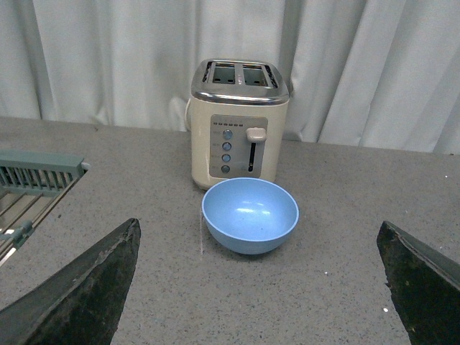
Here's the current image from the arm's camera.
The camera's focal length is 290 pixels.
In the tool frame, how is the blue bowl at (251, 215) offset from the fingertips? right 2.6 centimetres / down 21.6 centimetres / forward 28.8 centimetres
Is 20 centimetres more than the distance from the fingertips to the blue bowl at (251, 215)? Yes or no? no
